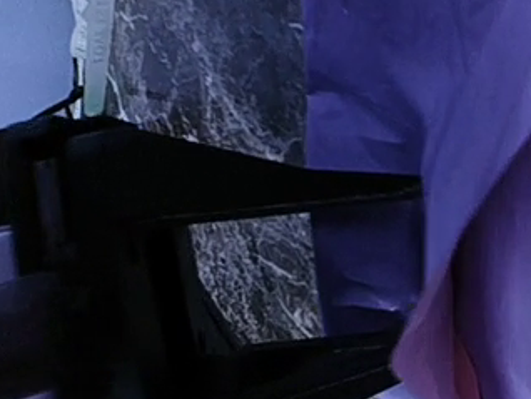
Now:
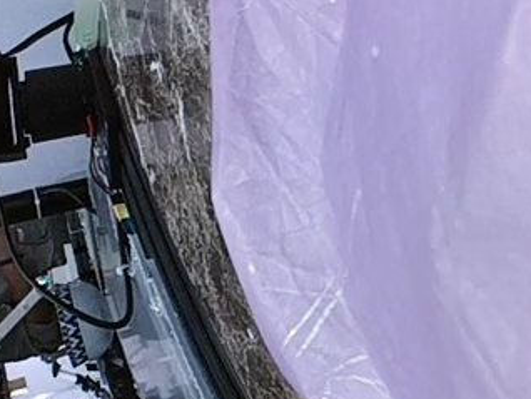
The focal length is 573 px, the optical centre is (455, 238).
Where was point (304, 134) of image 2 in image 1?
hidden
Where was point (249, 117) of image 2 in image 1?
hidden
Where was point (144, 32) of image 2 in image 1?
[172, 110]
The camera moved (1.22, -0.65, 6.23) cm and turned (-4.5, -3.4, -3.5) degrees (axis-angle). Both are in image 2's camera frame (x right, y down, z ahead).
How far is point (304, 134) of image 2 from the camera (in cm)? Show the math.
In image 1: hidden, so can't triangulate
Estimated depth: about 11.0 cm
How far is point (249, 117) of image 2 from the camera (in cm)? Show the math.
In image 1: hidden, so can't triangulate
Estimated depth: about 11.7 cm
